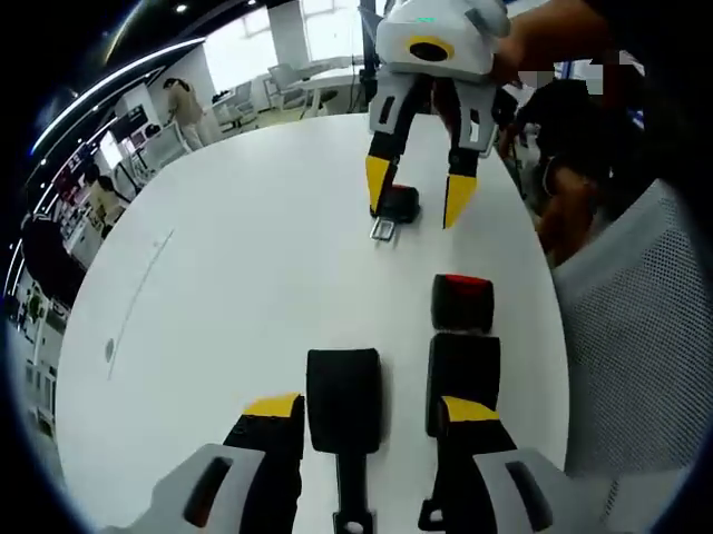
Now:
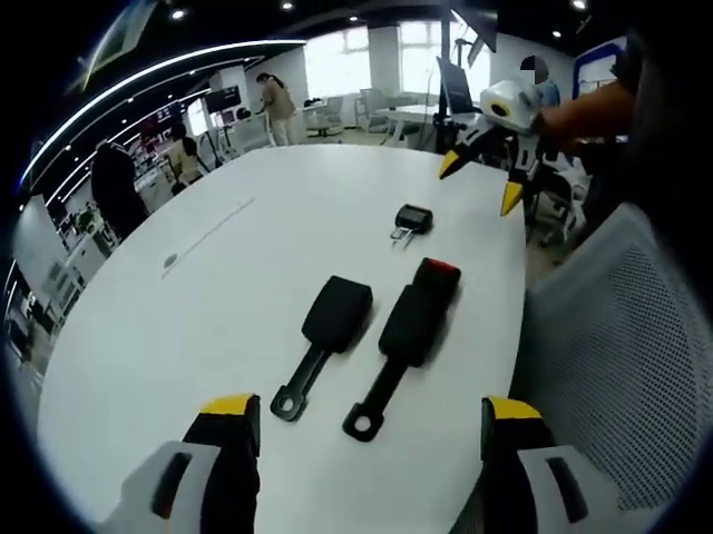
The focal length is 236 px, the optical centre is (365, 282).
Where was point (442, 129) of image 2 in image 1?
[371, 85]
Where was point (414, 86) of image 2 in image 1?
[324, 53]
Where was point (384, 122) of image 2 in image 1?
[300, 95]
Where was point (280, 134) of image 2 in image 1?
[192, 138]
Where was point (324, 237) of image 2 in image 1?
[277, 270]
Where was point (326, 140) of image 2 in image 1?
[242, 130]
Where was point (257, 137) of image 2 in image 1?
[172, 148]
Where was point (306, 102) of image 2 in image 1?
[214, 98]
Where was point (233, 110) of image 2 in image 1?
[141, 130]
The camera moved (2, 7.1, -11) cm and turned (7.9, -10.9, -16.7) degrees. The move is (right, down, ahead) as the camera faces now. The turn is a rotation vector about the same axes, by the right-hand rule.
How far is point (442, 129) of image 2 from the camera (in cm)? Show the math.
Match in image 1: (371, 85)
Lens distortion: too large to triangulate
Estimated depth ~ 71.3 cm
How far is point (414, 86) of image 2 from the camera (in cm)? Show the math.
Match in image 1: (324, 53)
Lens distortion: too large to triangulate
Estimated depth ~ 290.5 cm
